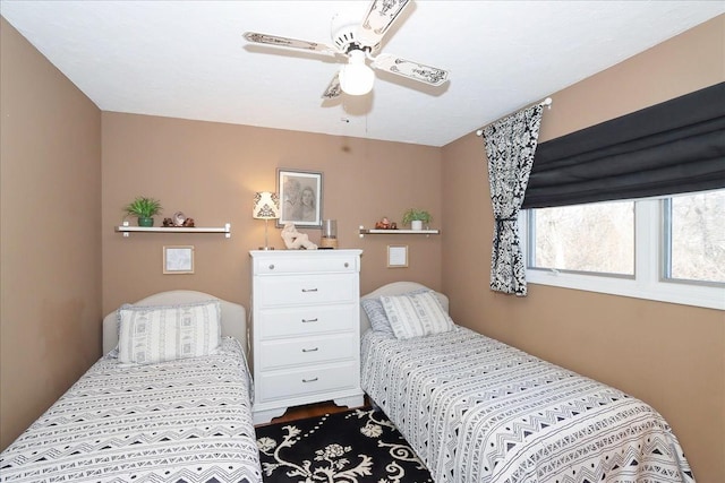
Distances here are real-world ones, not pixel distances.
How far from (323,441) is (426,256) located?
2017 mm

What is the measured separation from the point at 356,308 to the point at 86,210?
211cm

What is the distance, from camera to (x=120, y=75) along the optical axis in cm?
205

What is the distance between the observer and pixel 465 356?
2350 millimetres

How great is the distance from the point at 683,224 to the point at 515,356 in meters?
1.25

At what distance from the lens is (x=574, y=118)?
2.17 m

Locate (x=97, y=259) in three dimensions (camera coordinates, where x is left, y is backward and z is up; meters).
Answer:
(2.03, -2.54, -0.14)

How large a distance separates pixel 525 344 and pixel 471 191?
142 centimetres

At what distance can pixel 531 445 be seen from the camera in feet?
4.71

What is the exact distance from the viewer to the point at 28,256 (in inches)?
67.6

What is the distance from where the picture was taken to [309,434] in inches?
94.7

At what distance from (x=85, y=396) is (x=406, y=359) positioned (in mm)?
1885

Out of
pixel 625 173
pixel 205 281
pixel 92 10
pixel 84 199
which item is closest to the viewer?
pixel 92 10

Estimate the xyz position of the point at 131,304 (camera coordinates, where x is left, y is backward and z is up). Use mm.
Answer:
(1816, -2607, -500)

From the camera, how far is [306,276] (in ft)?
8.82

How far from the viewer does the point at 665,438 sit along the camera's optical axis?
1.66 m

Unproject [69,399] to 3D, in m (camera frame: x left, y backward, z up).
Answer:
(1.53, -1.73, -0.83)

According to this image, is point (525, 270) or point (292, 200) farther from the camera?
point (292, 200)

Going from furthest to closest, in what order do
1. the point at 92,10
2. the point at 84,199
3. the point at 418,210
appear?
1. the point at 418,210
2. the point at 84,199
3. the point at 92,10

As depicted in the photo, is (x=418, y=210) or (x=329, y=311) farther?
(x=418, y=210)

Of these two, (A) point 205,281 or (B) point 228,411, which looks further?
(A) point 205,281

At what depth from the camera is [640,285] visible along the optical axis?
6.14ft

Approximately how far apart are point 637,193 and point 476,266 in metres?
1.44
